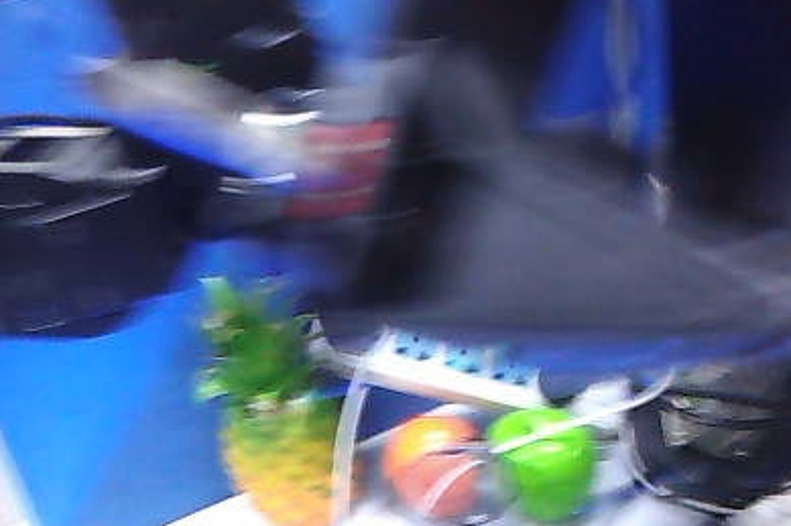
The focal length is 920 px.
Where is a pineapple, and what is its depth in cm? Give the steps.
Pixel: (277, 431)
Edge pixels: (223, 404), (337, 409)
Apparent size = √((337 - 223)² + (409 - 404)²) = 114 px
Actual size ≈ 8.5 cm
Distance from the camera = focal length × actual size / apparent size = 920 × 8.5 / 114 = 68.6 cm
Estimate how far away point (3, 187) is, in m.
0.285
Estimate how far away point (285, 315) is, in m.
0.669
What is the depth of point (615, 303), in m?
0.153
